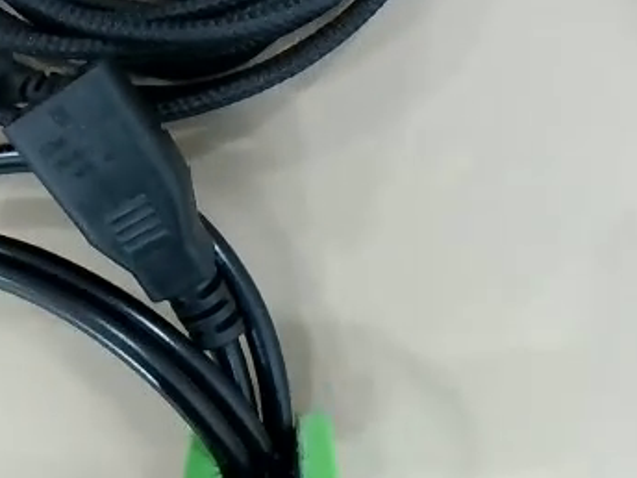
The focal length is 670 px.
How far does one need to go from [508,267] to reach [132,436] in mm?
103

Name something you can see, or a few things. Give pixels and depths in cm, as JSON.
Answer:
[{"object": "table", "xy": [562, 293], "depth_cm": 16.0}]

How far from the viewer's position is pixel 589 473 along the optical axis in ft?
0.58

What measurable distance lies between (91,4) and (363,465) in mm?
129

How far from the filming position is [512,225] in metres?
0.15

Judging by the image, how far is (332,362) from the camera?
0.16 m

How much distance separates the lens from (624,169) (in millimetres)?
153

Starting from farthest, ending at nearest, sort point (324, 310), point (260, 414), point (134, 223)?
point (324, 310) > point (260, 414) > point (134, 223)

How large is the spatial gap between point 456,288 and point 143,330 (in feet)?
0.25

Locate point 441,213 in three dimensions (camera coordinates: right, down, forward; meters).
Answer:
(0.028, -0.006, 0.152)

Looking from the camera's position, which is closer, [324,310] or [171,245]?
[171,245]

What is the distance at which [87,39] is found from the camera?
118 millimetres

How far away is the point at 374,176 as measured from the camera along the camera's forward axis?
14.9 cm

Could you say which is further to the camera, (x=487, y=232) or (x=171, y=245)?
(x=487, y=232)

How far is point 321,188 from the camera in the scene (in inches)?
5.84

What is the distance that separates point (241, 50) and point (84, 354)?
0.08 meters

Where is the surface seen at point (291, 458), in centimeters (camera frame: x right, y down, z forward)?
(-0.5, 4.6, 13.7)

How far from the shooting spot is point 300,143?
0.476ft
